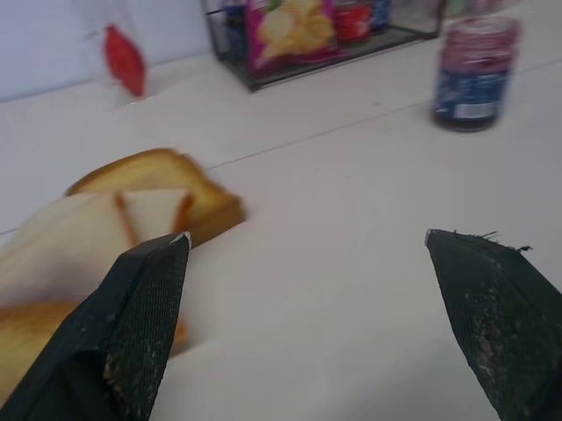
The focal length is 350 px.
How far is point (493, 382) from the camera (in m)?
0.072
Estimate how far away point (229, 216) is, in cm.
24.4
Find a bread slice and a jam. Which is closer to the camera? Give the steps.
Bread slice: at (154, 168), depth ≈ 29.1 cm
Jam: at (479, 54), depth ≈ 26.3 cm
Depths: 26.3 < 29.1
Closer: jam
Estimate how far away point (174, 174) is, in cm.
28.0
